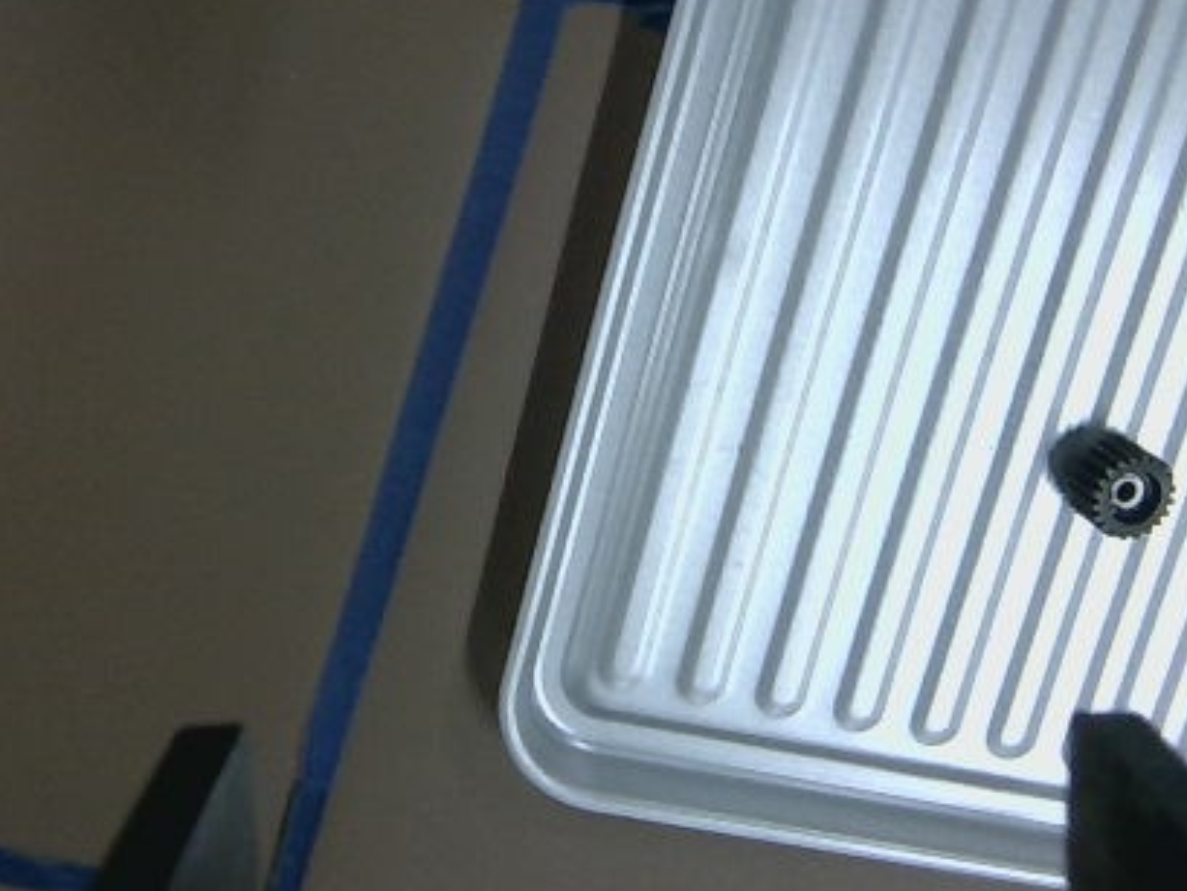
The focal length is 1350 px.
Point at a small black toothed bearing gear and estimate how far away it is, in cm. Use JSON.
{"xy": [1110, 480], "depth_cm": 31.0}
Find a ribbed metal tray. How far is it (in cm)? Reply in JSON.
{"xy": [1057, 117], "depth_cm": 30.5}
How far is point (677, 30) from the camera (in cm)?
29.1
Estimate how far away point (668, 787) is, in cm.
32.7
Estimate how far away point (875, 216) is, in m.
0.306
